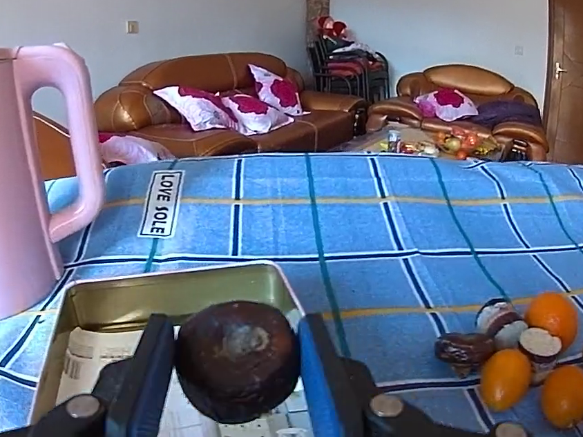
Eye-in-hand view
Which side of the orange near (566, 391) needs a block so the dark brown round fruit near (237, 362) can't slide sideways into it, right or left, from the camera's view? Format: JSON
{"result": "left"}
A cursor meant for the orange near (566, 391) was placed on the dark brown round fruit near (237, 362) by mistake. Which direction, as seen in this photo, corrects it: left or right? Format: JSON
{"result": "right"}
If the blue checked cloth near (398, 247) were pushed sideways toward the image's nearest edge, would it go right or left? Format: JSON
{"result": "right"}
